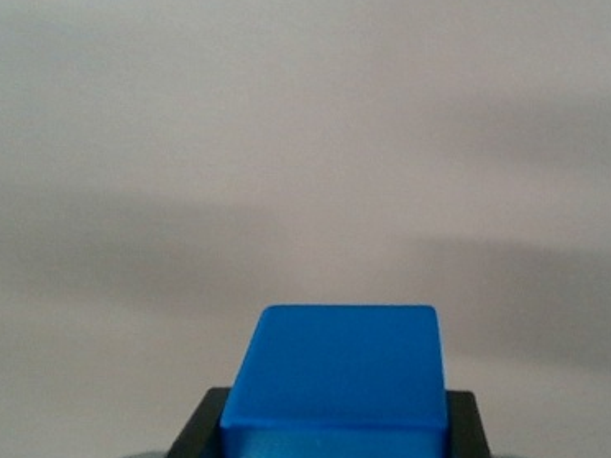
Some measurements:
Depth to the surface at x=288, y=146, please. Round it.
From the look of it, the surface at x=288, y=146 is 31 cm from the camera.

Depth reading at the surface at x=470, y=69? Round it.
The surface at x=470, y=69 is at a depth of 28 cm.

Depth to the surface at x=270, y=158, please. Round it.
The surface at x=270, y=158 has a depth from the camera of 32 cm.

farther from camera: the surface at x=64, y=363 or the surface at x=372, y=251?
From the camera's viewpoint, the farther of the surface at x=64, y=363 and the surface at x=372, y=251 is the surface at x=64, y=363.

